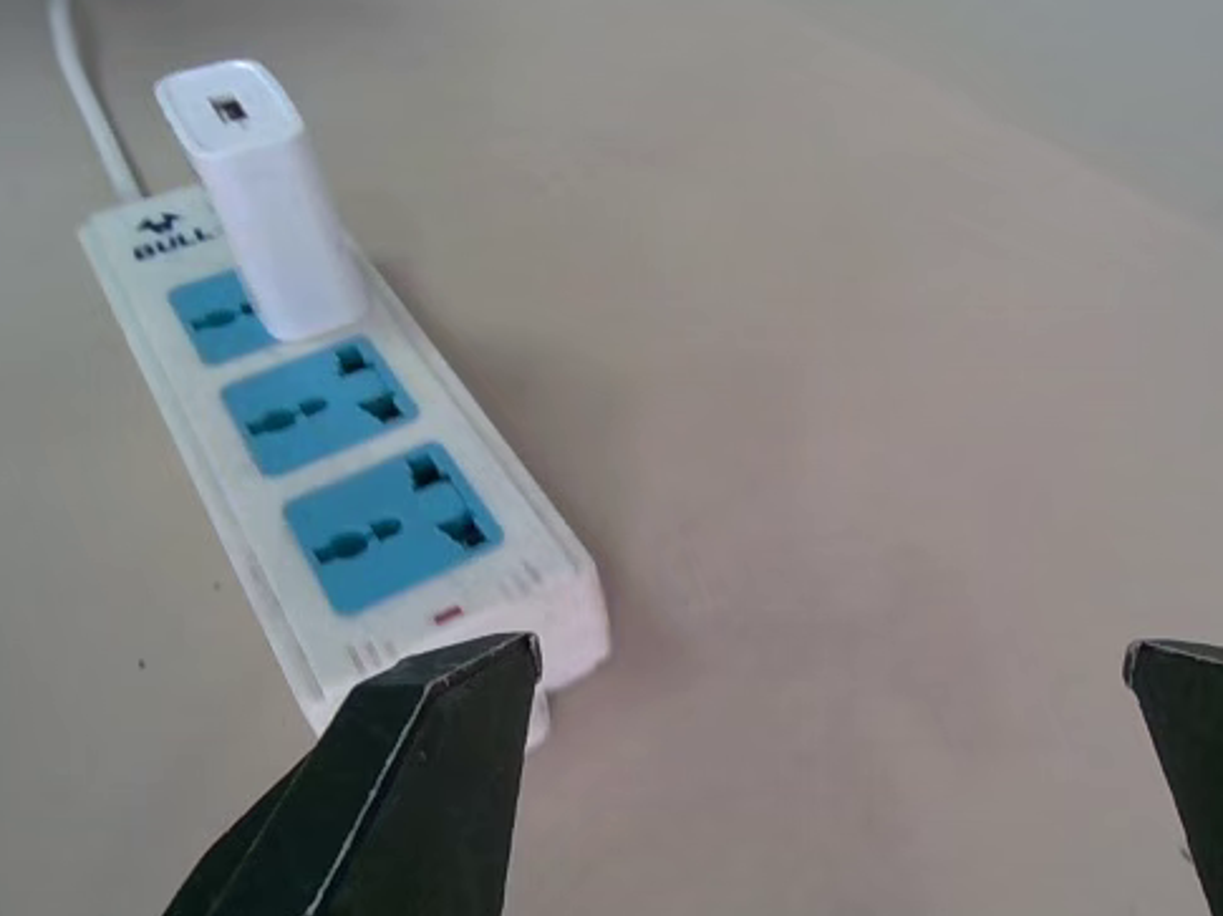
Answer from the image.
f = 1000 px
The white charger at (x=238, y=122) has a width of 2.2 cm.
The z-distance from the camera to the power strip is 19.9 cm.
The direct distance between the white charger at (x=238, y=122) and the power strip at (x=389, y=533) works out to 8.9 cm.
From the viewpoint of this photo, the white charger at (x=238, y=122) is 20.1 cm away.
